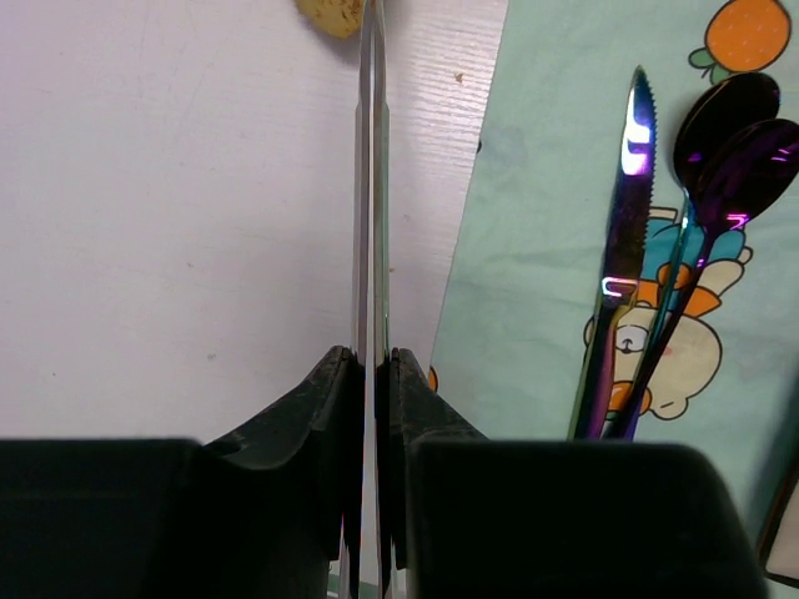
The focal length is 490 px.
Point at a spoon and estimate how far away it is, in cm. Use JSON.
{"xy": [737, 150], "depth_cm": 21.9}
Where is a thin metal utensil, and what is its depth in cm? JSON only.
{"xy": [372, 187], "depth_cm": 26.2}
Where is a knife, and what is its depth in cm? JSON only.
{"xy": [621, 250], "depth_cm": 25.3}
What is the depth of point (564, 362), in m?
0.270
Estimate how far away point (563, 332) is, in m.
0.266
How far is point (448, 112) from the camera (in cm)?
24.9
